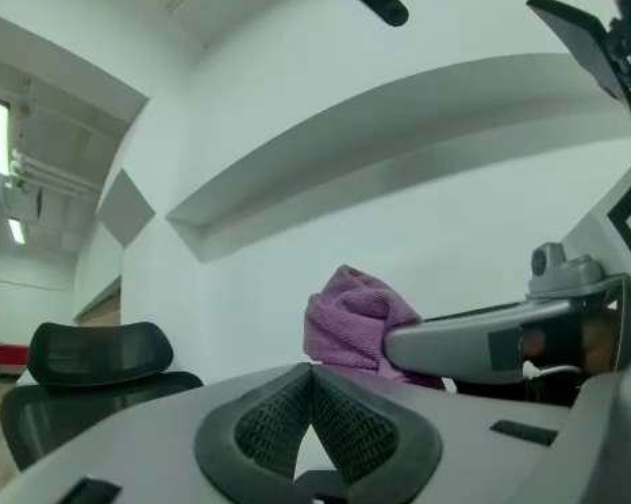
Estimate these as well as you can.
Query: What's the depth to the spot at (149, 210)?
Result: 617 mm
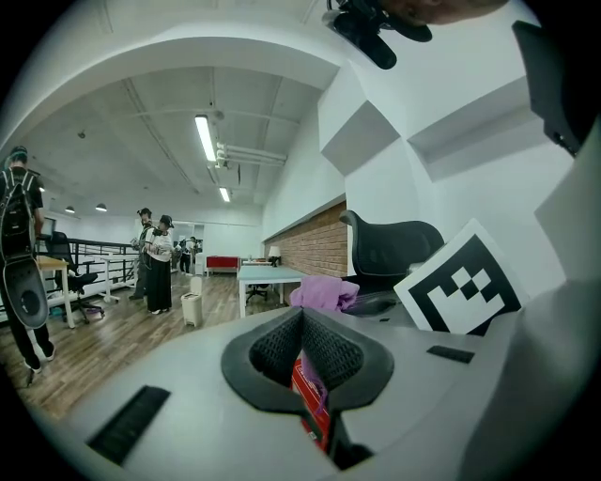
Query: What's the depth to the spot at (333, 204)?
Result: 1224 mm
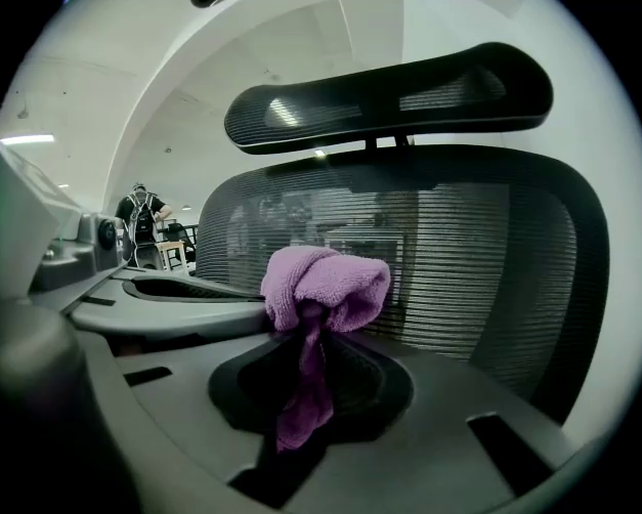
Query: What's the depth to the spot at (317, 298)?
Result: 95 mm
